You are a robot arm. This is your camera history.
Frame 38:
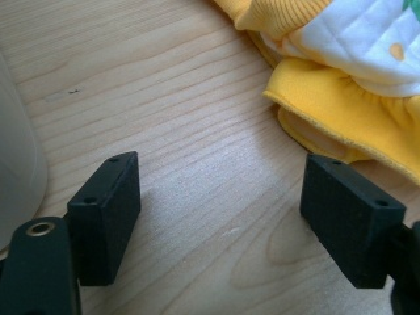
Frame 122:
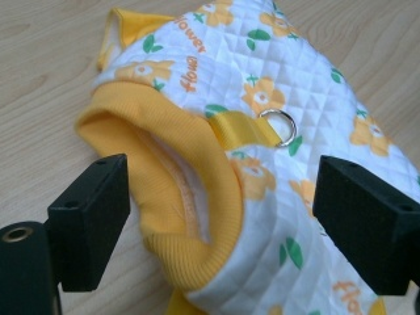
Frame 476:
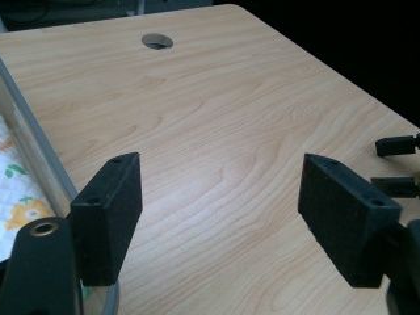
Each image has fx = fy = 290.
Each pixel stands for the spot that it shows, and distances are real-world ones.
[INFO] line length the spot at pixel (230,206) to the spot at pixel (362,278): 20.4 centimeters
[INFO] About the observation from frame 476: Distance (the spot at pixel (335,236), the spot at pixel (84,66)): 37.3 centimeters
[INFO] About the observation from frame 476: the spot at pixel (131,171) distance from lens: 9.0 centimeters
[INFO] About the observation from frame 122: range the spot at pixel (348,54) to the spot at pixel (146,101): 18.5 centimeters
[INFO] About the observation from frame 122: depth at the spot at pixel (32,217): 14.3 centimeters
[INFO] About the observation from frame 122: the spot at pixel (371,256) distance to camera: 7.4 centimeters
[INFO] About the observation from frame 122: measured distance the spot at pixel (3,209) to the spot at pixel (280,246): 13.9 centimeters
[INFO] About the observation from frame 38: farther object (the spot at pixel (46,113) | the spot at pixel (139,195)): The spot at pixel (46,113)
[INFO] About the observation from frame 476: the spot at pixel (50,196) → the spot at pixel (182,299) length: 12.8 centimeters
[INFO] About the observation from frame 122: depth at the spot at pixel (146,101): 13.9 centimeters
